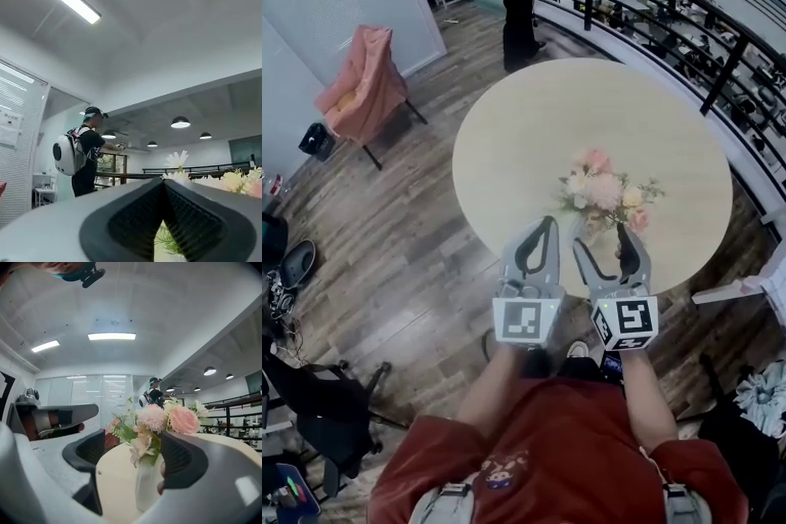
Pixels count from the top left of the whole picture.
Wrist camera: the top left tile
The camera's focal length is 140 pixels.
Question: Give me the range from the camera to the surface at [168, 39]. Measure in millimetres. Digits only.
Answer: 2319

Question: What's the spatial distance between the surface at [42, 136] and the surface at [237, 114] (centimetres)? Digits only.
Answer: 741.5

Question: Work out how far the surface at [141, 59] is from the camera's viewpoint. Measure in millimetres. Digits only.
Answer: 2699

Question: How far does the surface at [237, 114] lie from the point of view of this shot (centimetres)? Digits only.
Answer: 569.2

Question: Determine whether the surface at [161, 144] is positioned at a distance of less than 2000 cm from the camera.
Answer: Yep.

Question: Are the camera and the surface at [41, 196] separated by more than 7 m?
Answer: Nope.

